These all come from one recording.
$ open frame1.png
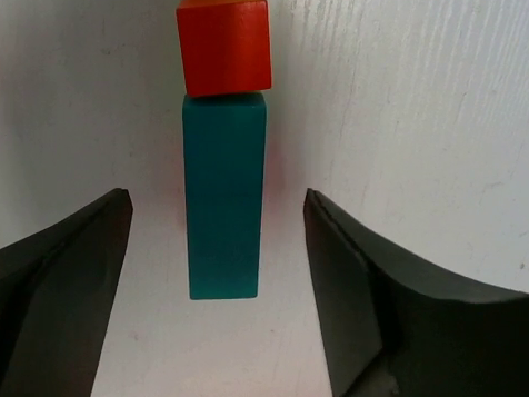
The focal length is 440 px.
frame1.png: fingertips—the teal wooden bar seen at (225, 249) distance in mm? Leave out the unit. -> 18
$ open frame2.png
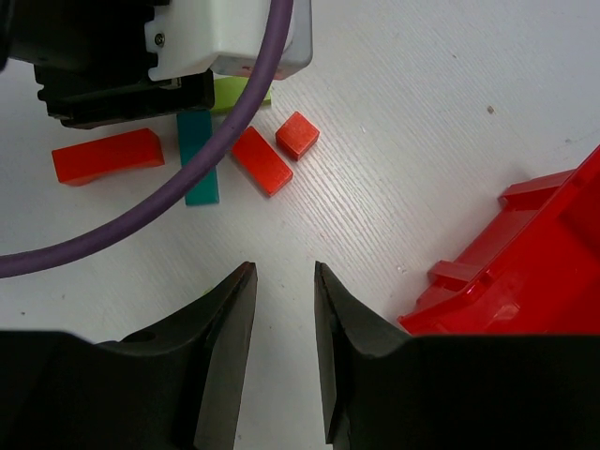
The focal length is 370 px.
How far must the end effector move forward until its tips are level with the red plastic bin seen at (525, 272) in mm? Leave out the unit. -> 88
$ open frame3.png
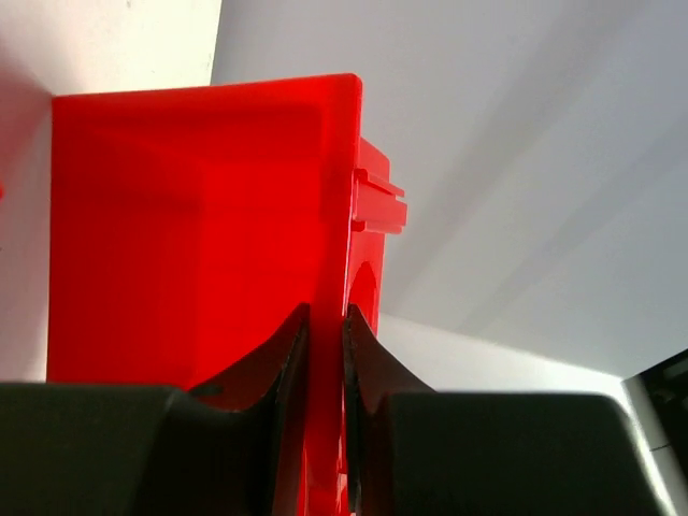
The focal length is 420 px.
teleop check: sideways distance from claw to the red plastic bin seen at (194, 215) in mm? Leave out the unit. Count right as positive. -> -56
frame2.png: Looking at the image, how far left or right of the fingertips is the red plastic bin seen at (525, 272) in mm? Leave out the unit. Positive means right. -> 198
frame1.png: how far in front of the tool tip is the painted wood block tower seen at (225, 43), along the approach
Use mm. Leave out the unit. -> 17
